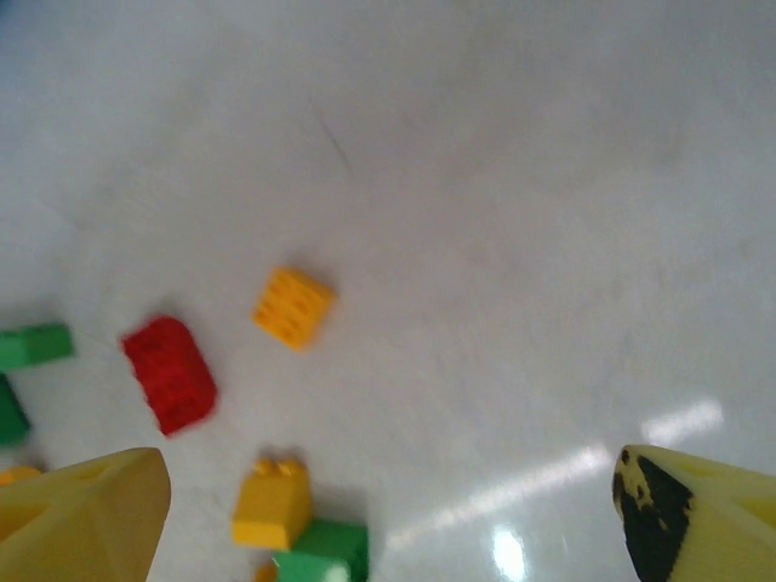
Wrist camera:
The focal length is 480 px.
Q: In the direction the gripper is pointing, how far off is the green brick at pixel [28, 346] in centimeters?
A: 16.4 centimetres
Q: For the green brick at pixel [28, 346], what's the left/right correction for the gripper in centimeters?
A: left 20.8 centimetres
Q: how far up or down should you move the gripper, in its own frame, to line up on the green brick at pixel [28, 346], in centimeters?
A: down 7.7 centimetres
